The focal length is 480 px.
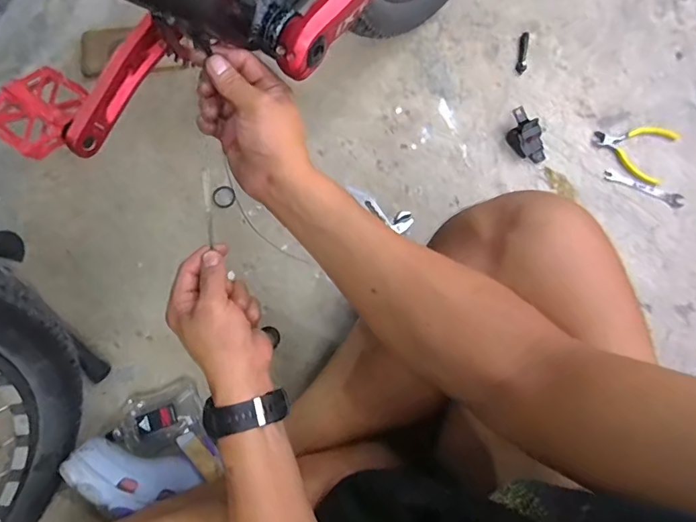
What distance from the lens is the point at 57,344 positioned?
1.273 ft

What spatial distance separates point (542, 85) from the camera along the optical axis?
77.0 centimetres

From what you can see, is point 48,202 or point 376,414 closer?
point 376,414

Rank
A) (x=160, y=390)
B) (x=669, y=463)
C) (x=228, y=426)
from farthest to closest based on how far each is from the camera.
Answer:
1. (x=160, y=390)
2. (x=228, y=426)
3. (x=669, y=463)

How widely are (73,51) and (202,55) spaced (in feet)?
1.640

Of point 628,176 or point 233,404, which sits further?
point 628,176

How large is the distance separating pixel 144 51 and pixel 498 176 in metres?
0.514

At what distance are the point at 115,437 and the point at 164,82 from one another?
0.505m

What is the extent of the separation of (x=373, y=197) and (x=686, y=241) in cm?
45.5

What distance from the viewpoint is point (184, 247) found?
2.162ft

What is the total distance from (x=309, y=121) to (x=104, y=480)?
0.544m

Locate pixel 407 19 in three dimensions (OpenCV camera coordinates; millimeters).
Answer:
(83, -343, 682)

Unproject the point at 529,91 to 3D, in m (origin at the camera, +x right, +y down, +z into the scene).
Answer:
(0.280, -0.265, 0.767)

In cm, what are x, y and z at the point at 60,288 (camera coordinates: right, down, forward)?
(-40.7, 3.8, 64.1)

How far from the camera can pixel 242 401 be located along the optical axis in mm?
391

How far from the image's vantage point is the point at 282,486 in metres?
0.386

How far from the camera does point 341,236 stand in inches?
16.05

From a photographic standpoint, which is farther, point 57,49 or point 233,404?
point 57,49

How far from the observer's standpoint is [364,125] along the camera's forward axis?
72.8 centimetres

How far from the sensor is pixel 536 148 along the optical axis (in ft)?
2.367

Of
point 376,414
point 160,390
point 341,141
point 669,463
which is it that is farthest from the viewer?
point 341,141

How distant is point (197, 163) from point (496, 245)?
1.504 feet

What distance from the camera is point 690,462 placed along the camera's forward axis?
0.279 metres
